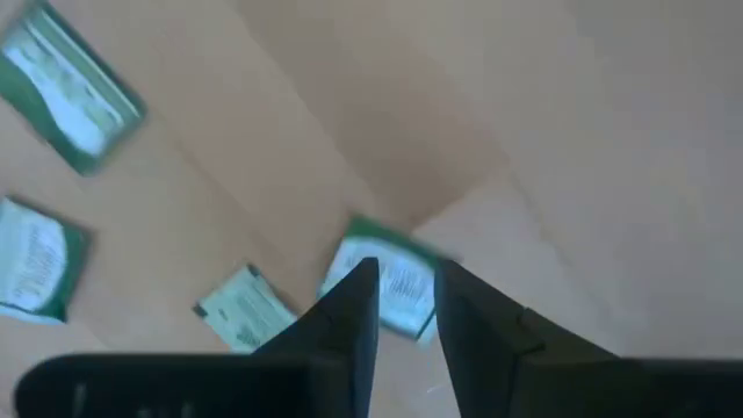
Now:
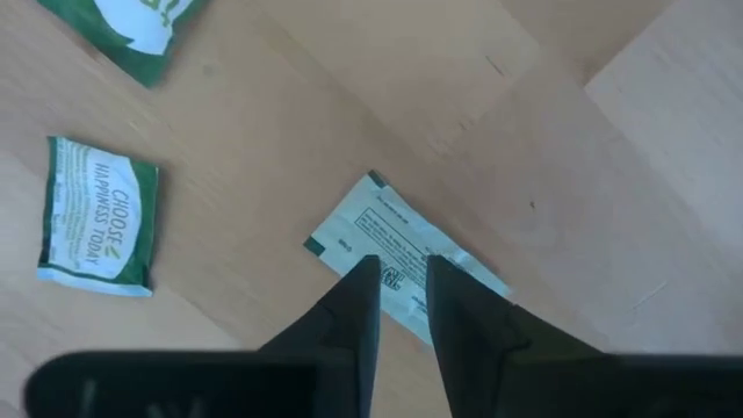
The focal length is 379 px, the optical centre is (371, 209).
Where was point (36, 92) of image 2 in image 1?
out of view
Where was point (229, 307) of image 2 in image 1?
[128, 345]
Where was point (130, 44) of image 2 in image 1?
[74, 143]
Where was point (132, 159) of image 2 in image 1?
[63, 226]
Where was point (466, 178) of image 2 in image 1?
[315, 283]
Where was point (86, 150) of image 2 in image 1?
[26, 212]
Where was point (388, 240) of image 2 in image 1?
[256, 317]
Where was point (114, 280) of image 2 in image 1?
[33, 312]
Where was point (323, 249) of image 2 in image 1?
[206, 314]
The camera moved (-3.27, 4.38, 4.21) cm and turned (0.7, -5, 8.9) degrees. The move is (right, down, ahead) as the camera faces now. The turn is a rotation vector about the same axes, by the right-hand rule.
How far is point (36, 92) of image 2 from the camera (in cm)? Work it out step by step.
In image 1: out of view, so can't triangulate
Depth ≈ 12.4 cm
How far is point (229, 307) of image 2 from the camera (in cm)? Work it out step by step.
In image 1: (128, 345)
Lens distortion: small
Corrected for the turn = (128, 345) rotated by (-0.7, 5, -8.9) degrees = (194, 376)
Parallax in y = 376 - 307 = 69 px
Pixels from centre = 376 - 209 = 167 px
Depth = (focal length × move down - pixels from centre × move ahead) / parallax = (379 × 4.38 - 167 × 4.21) / 69 = (1660.02 - 703.07) / 69 = 956.95 / 69 = 13.9 cm
